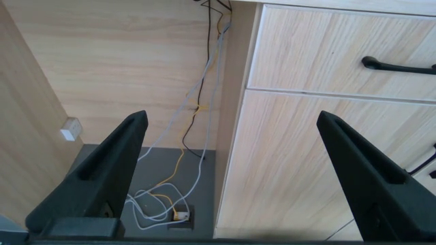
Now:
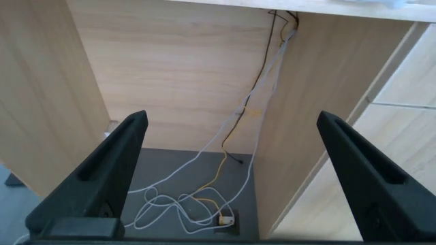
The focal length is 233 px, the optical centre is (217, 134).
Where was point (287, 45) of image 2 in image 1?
[224, 37]
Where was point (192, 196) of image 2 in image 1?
[149, 192]
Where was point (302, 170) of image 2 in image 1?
[225, 162]
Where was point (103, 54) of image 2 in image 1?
[46, 49]
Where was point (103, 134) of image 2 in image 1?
[59, 131]
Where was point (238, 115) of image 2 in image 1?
[192, 110]
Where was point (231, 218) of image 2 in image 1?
[186, 214]
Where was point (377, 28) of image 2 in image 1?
[249, 13]
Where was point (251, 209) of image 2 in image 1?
[207, 204]
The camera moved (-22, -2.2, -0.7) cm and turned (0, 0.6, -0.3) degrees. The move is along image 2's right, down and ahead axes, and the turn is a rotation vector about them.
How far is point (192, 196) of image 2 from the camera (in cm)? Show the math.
Same point in image 1: (149, 192)
Lens distortion: small
Without the rotation = (149, 192) rotated by (0, -0.6, 0.3) degrees = (146, 192)
Shift in x = 146 - 192 = -46 px
Pixels from centre = 146 - 217 = -71 px
Depth = (focal length · move right - pixels from centre · move ahead) / shift = (233 · (-22) - (-71) · (-0.7)) / (-46) = (-5126 - 49.7) / (-46) = -5175.7 / (-46) = 112.5 cm
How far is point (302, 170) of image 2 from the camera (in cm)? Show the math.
Same point in image 1: (225, 162)
Lens distortion: small
Without the rotation = (225, 162) rotated by (0, -0.6, 0.3) degrees = (222, 162)
Shift in x = 222 - 302 = -80 px
Pixels from centre = 222 - 217 = 5 px
Depth = (focal length · move right - pixels from centre · move ahead) / shift = (233 · (-22) - 5 · (-0.7)) / (-80) = (-5126 - (-3.5)) / (-80) = -5122.5 / (-80) = 64.0 cm
